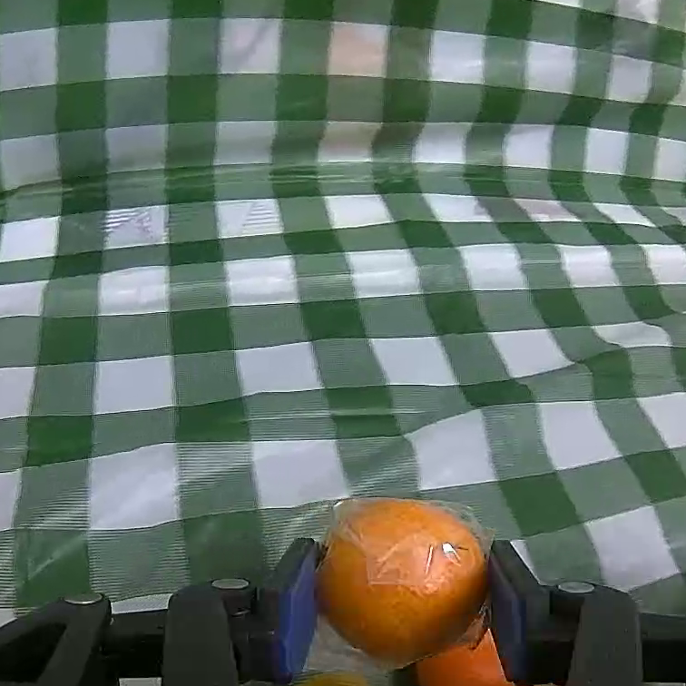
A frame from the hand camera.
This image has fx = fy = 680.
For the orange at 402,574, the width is three centimetres.
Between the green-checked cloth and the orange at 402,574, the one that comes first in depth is the orange.
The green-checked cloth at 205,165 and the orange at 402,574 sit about thirty centimetres from each other.
